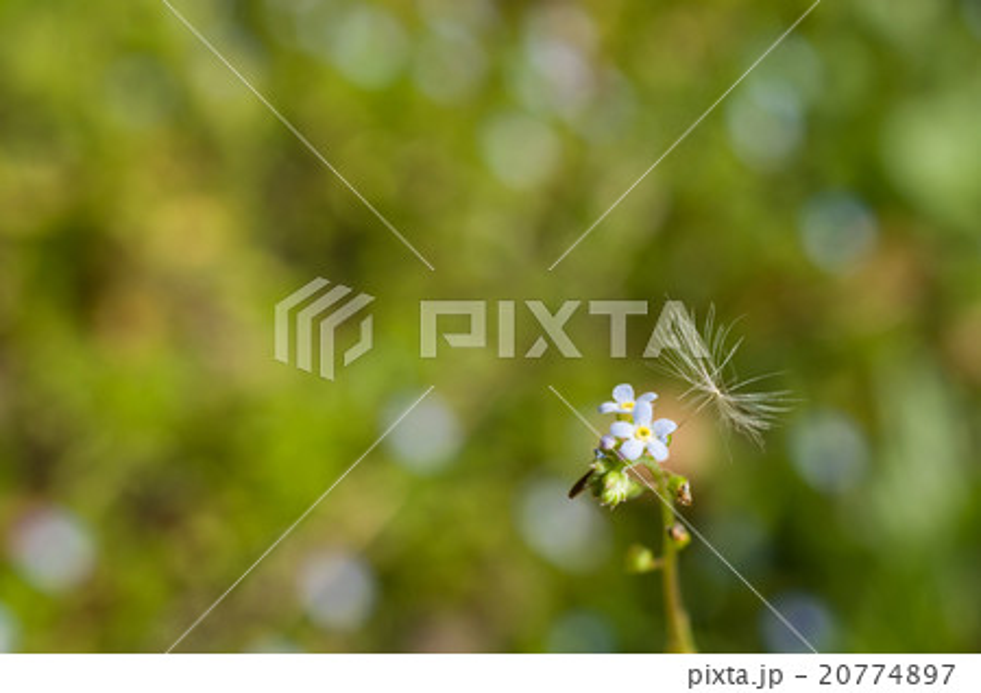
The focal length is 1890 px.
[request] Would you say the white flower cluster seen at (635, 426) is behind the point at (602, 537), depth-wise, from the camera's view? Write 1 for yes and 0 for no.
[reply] 0
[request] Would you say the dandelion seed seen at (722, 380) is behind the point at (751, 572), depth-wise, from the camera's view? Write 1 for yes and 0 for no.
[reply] 0
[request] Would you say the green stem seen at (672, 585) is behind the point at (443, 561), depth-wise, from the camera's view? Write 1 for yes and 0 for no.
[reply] 0
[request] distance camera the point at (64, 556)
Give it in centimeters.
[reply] Approximately 19.4 centimeters.
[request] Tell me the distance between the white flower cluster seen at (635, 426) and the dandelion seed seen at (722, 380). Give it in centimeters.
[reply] It comes to 2.3 centimeters.
